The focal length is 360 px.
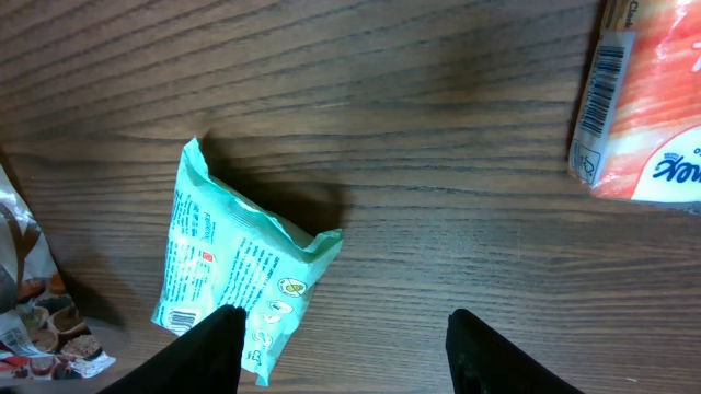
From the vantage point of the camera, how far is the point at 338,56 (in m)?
0.133

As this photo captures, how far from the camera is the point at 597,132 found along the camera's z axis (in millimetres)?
108

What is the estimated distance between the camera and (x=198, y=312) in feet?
0.608

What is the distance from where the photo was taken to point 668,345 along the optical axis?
15.4 cm

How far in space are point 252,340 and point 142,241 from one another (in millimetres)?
83

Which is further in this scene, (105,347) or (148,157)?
(105,347)

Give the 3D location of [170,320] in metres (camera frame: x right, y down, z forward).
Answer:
(-0.098, 0.069, 0.194)

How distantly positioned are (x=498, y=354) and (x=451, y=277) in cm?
9.9

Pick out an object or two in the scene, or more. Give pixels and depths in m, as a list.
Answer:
- orange packet (646,109): 0.097 m

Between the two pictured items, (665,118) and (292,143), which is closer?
(665,118)

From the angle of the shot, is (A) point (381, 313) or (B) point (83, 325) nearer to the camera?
(A) point (381, 313)

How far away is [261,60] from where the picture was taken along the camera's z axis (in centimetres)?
14.0

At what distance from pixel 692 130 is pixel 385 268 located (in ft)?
0.389

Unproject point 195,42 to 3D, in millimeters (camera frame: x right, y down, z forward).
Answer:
(-61, -62, 143)

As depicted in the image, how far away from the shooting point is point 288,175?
16.0 centimetres

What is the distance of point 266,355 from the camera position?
0.190 metres

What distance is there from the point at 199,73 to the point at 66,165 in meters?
0.102

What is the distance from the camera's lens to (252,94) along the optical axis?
0.482ft
